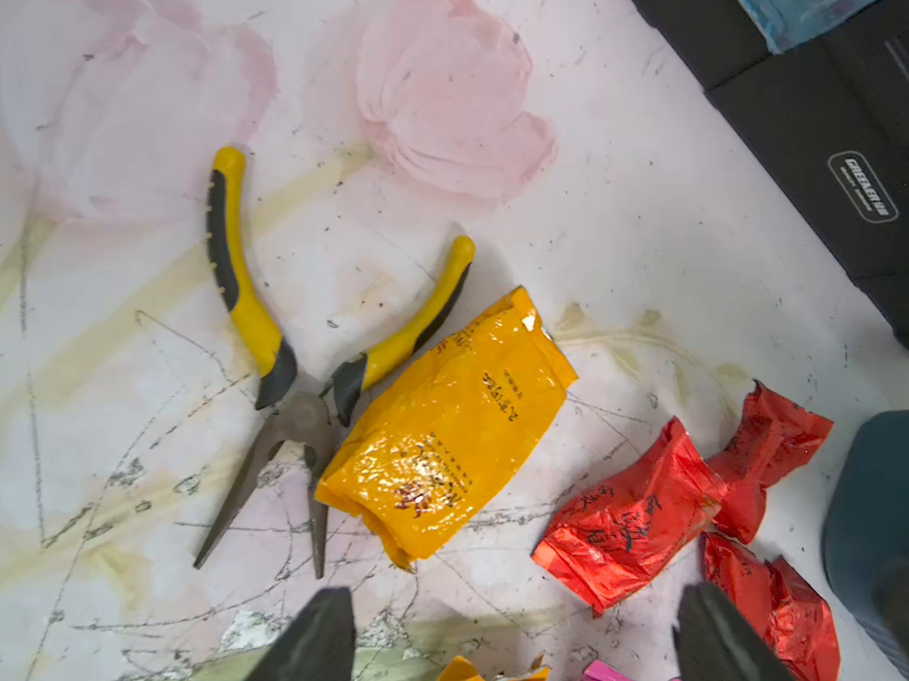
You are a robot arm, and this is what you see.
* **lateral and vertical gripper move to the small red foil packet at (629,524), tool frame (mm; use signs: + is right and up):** +54, -119
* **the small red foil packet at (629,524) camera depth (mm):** 264
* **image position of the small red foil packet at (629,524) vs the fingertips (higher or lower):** higher
